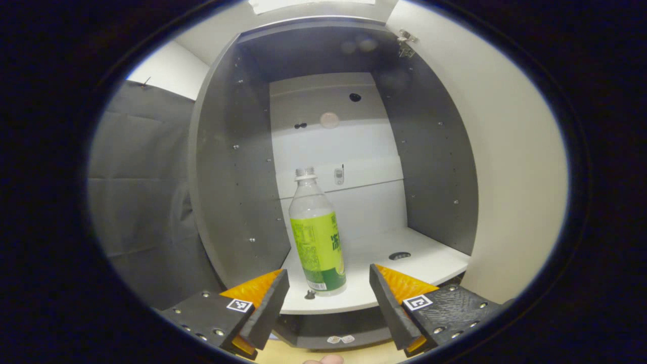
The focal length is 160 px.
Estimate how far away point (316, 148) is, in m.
0.45
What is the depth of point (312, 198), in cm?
19.8
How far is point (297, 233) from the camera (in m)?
0.20
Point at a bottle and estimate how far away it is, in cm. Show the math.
Pixel: (313, 218)
Opposite edges: (294, 236), (337, 227)
Span in the image = √((337 − 294)² + (236 − 227)²) = 44 px
Actual span ≈ 5.7 cm
Depth = focal length × actual span / span in the image = 160 × 5.7 / 44 = 20.7 cm
